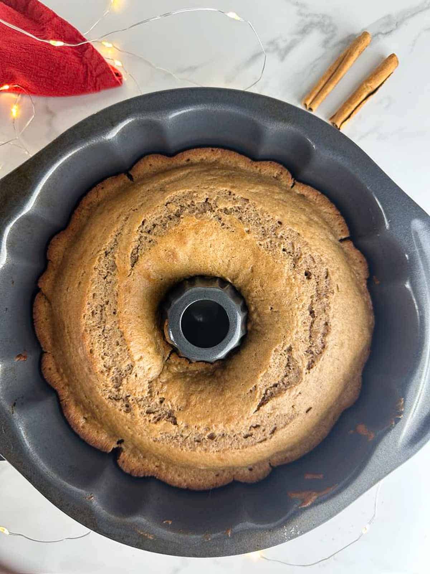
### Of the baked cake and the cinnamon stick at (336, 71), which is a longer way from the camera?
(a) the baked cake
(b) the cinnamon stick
(b)

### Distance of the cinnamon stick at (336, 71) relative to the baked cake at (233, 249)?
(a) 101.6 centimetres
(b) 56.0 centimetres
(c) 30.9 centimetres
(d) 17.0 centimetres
(d)

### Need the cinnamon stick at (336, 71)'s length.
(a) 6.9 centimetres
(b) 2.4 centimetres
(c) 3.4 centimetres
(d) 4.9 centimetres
(a)

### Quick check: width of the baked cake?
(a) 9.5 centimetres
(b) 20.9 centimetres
(b)

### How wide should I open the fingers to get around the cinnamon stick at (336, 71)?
1.2 centimetres.

